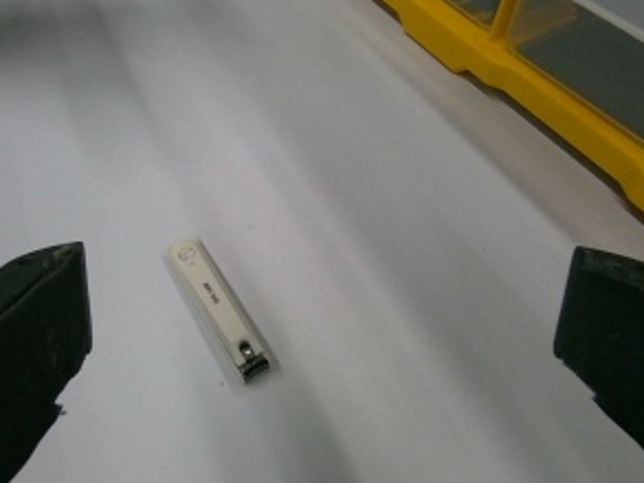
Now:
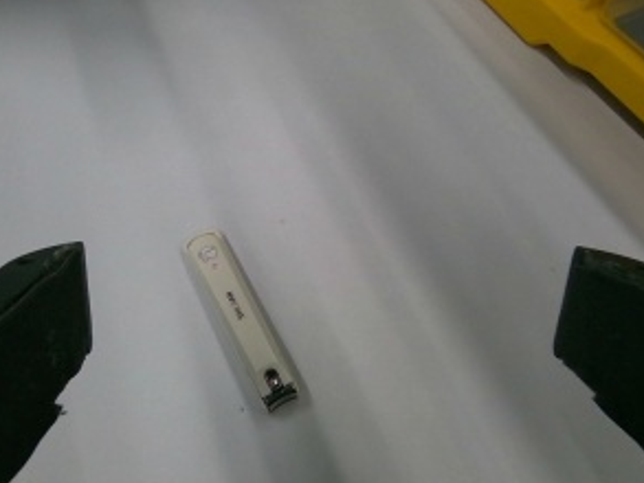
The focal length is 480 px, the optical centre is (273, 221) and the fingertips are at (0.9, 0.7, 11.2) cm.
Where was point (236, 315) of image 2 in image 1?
[212, 300]
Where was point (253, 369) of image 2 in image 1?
[229, 342]
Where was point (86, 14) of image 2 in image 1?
[75, 69]
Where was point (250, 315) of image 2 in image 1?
[224, 300]
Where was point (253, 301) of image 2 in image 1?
[227, 289]
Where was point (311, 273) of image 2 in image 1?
[277, 265]
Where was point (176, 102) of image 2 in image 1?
[155, 137]
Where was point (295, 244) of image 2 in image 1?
[262, 243]
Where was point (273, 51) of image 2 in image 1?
[239, 91]
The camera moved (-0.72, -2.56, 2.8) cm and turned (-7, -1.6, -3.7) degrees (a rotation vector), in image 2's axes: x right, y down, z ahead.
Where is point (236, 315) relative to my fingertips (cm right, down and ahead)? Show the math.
In image 1: (212, 300)
Lens distortion: small
With the camera's turn undone = (212, 300) rotated by (7, 1.6, 3.7) degrees = (223, 237)
Shift in y = 237 - 315 = -78 px
Pixels from centre = 237 - 221 = 16 px
Depth = (focal length * move down - pixels from centre * move ahead) / shift = (480 * (-2.56) - 16 * 2.8) / (-78) = (-1228.8 - 44.8) / (-78) = -1273.6 / (-78) = 16.3 cm
Right of the camera = (x - centre x) * depth / focal length = (236 - 273) * 16.3 / 480 = -1.3 cm
Down from the camera = (y - centre y) * depth / focal length = (315 - 221) * 16.3 / 480 = 3.2 cm
From the fingertips = (right, down, depth) - fingertips = (-1.3, 3.2, 16.3) - (0.9, 0.7, 11.2) = (-2.2, 2.5, 5.1) cm
Between the fingers? no
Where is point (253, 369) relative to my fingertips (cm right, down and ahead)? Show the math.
In image 1: (229, 342)
Lens distortion: small
With the camera's turn undone = (229, 342) rotated by (7, 1.6, 3.7) degrees = (238, 278)
Shift in y = 278 - 369 = -91 px
Pixels from centre = 278 - 221 = 57 px
Depth = (focal length * move down - pixels from centre * move ahead) / shift = (480 * (-2.56) - 57 * 2.8) / (-91) = (-1228.8 - 159.6) / (-91) = -1388.4 / (-91) = 15.3 cm
Right of the camera = (x - centre x) * depth / focal length = (253 - 273) * 15.3 / 480 = -0.6 cm
Down from the camera = (y - centre y) * depth / focal length = (369 - 221) * 15.3 / 480 = 4.7 cm
From the fingertips = (right, down, depth) - fingertips = (-0.6, 4.7, 15.3) - (0.9, 0.7, 11.2) = (-1.5, 4.0, 4.1) cm
Between the fingers? no
